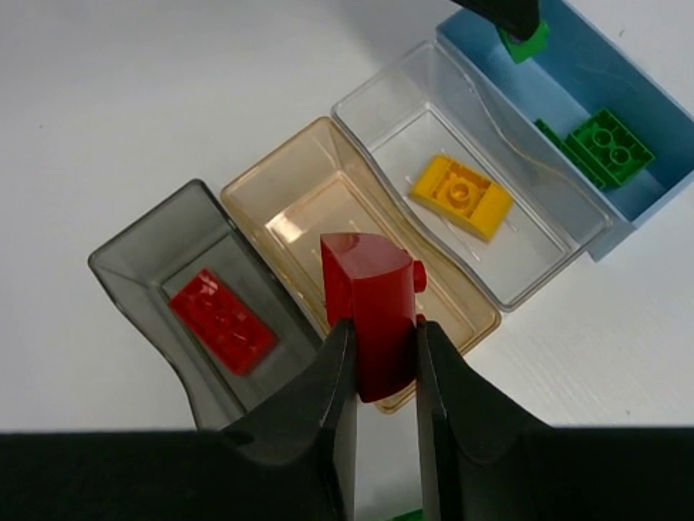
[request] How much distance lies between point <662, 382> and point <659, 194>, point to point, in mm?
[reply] approx. 121 millimeters
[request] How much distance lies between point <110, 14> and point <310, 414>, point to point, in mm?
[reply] approx. 472 millimeters
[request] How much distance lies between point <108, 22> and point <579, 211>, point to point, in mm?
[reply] approx. 390 millimeters
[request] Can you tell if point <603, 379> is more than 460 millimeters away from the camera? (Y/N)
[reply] N
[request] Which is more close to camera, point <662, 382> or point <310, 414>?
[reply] point <310, 414>
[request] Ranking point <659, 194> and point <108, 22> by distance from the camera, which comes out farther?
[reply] point <108, 22>
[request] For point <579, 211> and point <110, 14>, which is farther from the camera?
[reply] point <110, 14>
